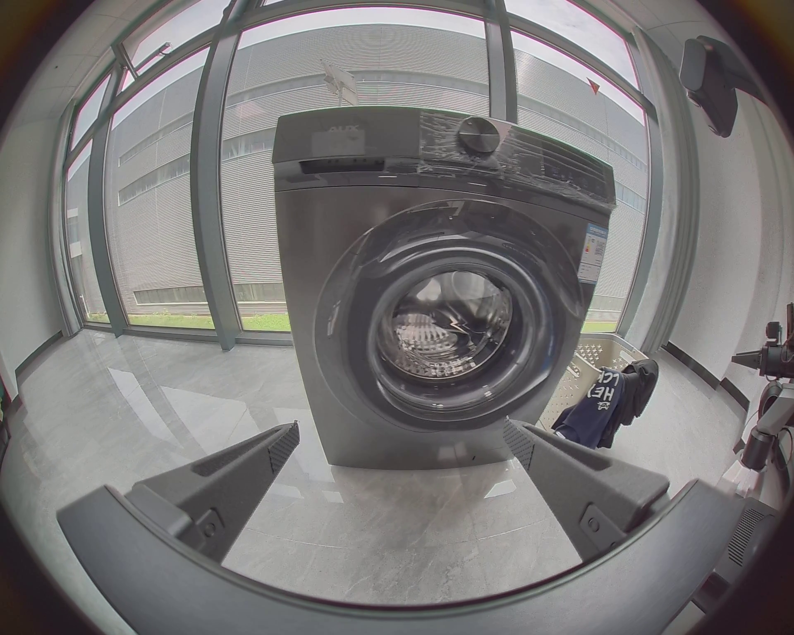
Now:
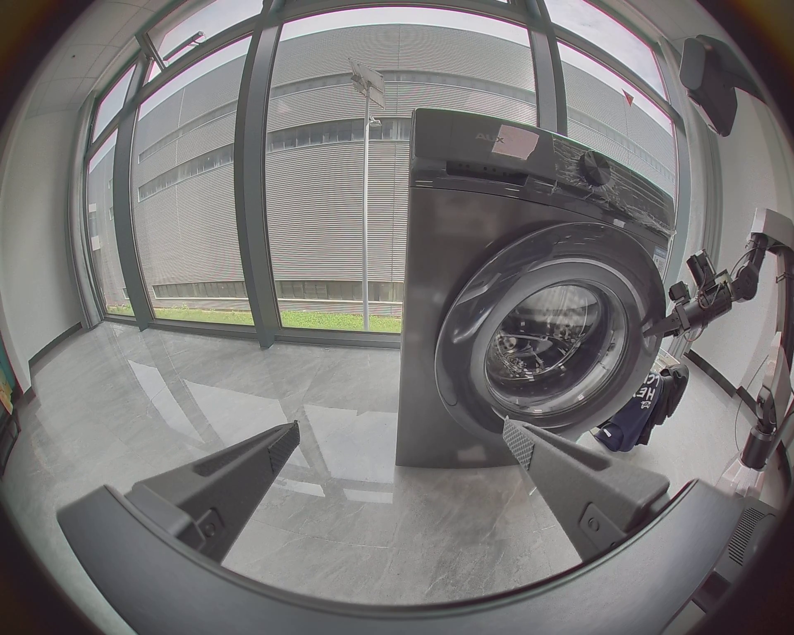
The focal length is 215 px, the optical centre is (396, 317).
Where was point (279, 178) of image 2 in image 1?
[234, 184]
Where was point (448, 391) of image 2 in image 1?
[342, 389]
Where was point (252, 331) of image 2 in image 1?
[214, 334]
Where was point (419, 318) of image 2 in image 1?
[302, 316]
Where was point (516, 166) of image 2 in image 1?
[374, 151]
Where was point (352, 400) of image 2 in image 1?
[299, 400]
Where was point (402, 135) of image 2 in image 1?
hidden
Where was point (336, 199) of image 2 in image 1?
hidden
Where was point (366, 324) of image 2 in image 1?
hidden
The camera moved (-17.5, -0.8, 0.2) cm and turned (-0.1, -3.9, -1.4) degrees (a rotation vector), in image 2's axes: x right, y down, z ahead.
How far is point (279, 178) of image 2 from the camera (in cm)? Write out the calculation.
In image 1: (234, 184)
Lens distortion: too large to triangulate
Estimated depth ≈ 91.0 cm
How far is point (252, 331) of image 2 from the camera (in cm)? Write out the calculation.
In image 1: (214, 334)
Lens distortion: too large to triangulate
Estimated depth ≈ 123.3 cm
